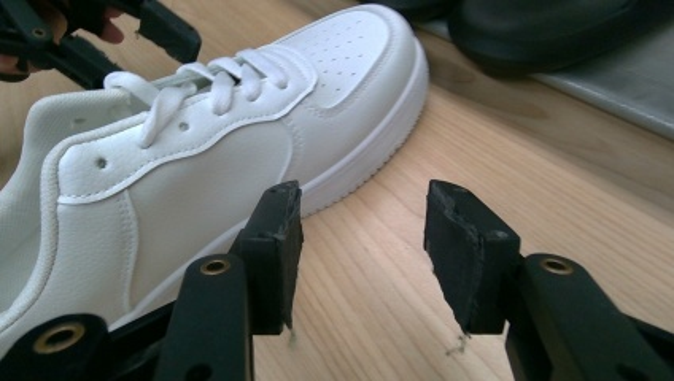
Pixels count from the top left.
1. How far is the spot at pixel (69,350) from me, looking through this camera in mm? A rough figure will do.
52
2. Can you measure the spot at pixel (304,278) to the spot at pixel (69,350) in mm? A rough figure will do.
134
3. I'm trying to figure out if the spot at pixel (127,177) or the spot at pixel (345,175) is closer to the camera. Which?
spot at pixel (127,177)
